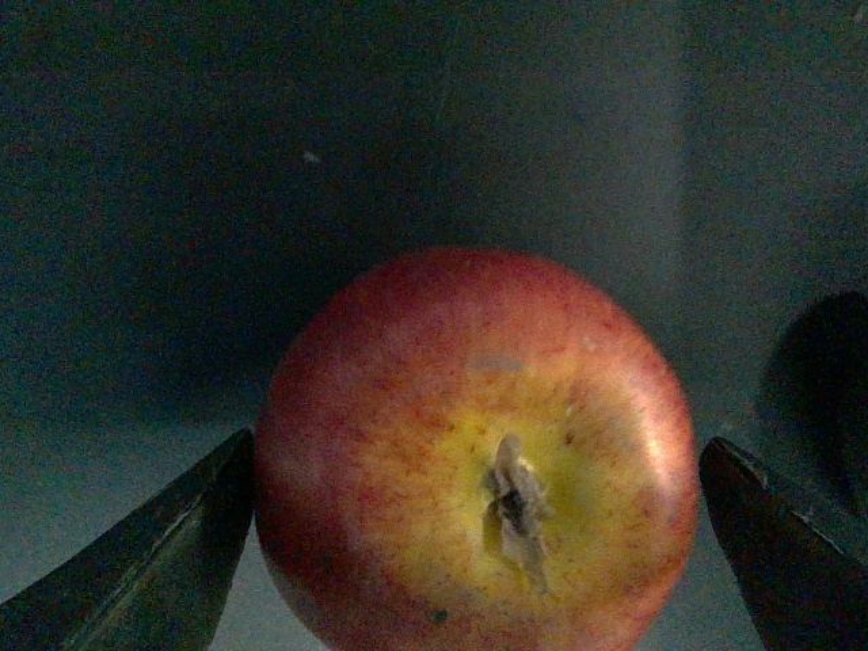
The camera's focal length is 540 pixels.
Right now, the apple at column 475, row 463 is twenty-nine millimetres from the gripper tips.
